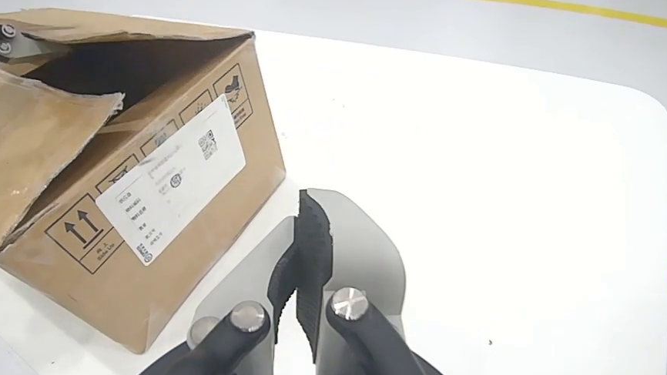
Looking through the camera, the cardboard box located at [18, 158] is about 9 in away.
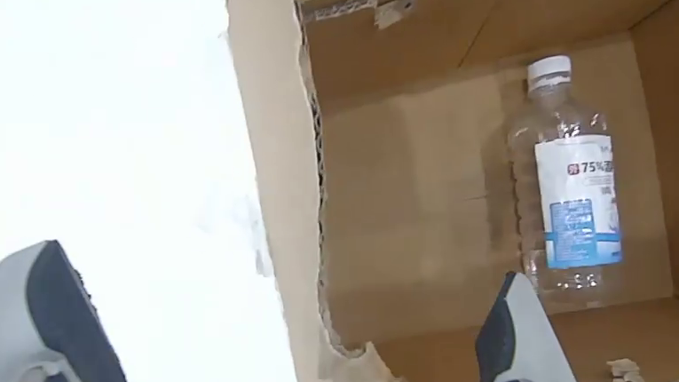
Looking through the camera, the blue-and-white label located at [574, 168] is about 12 in away.
